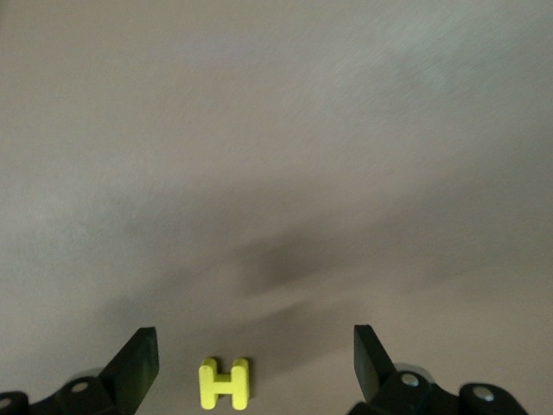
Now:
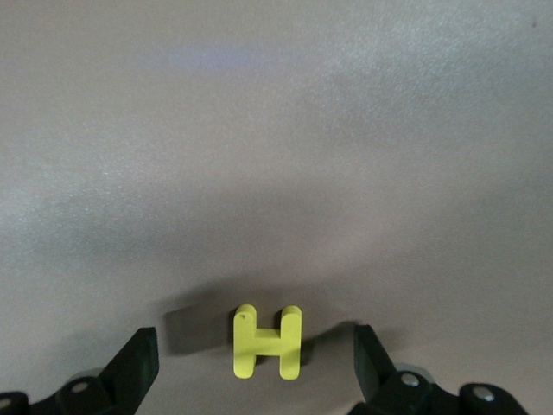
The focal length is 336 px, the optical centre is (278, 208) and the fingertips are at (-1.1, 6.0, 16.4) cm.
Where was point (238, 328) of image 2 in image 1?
[202, 376]
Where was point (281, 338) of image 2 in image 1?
[232, 382]
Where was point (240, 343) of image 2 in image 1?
[203, 386]
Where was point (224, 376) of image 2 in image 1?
[195, 406]
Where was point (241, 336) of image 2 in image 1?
[204, 382]
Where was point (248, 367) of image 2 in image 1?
[211, 402]
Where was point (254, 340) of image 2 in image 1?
[213, 384]
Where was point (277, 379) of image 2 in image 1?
[231, 409]
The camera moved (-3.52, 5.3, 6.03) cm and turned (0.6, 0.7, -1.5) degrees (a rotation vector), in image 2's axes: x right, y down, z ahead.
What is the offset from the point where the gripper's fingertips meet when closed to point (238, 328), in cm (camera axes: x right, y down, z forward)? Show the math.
Match in image 1: (202, 376)
Lens distortion: small
Corrected for the turn = (202, 376) rotated by (-0.6, -0.7, 1.5) degrees = (193, 379)
Shift in y = 379 - 328 = 51 px
Pixels from centre = 379 - 208 = 171 px
Depth = (focal length * move down - pixels from centre * move ahead) / shift = (336 * 5.3 - 171 * 6.03) / 51 = (1780.8 - 1031.13) / 51 = 749.67 / 51 = 14.7 cm
Right of the camera = (x - centre x) * depth / focal length = (238 - 278) * 14.7 / 336 = -1.8 cm
Down from the camera = (y - centre y) * depth / focal length = (328 - 208) * 14.7 / 336 = 5.2 cm
From the fingertips = (right, down, depth) - fingertips = (-1.8, 5.2, 14.7) - (-1.1, 6.0, 16.4) = (-0.7, -0.8, -1.7) cm
Would the fingertips close on that exact spot? yes
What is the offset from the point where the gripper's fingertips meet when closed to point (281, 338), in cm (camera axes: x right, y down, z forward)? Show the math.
Match in image 1: (232, 382)
Lens distortion: small
Corrected for the turn = (232, 382) rotated by (-0.6, -0.7, 1.5) degrees = (223, 385)
Shift in x = 223 - 281 = -58 px
Pixels from centre = 223 - 278 = -55 px
Depth = (focal length * move right - pixels from centre * move ahead) / shift = (336 * (-3.52) - (-55) * 6.03) / (-58) = (-1182.72 - (-331.65)) / (-58) = -851.07 / (-58) = 14.7 cm
Right of the camera = (x - centre x) * depth / focal length = (281 - 278) * 14.7 / 336 = 0.1 cm
Down from the camera = (y - centre y) * depth / focal length = (338 - 208) * 14.7 / 336 = 5.7 cm
From the fingertips = (right, down, depth) - fingertips = (0.1, 5.7, 14.7) - (-1.1, 6.0, 16.4) = (1.2, -0.3, -1.7) cm
Would the fingertips close on that exact spot? yes
